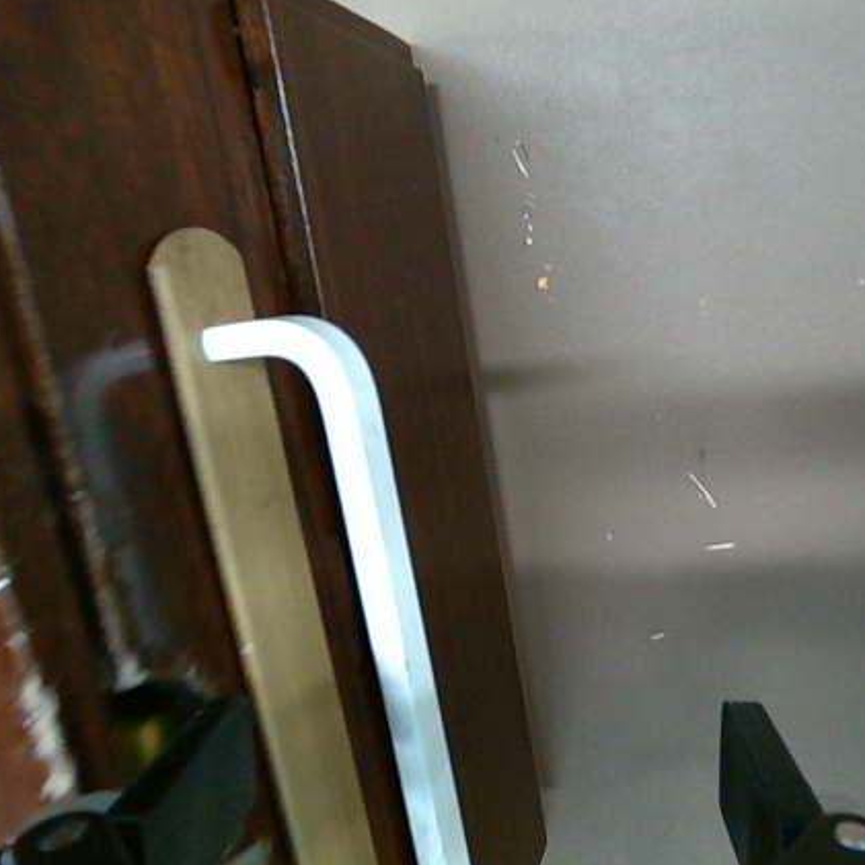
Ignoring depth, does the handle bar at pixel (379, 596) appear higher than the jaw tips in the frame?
Yes.
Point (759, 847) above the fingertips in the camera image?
No.
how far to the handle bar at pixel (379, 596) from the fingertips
Measured at the fingertips, my distance to the handle bar at pixel (379, 596) is 34 mm.
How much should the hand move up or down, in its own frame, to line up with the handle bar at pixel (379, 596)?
The up/down offset of the handle bar at pixel (379, 596) from the tool axis, in the gripper's frame, is 23 mm up.
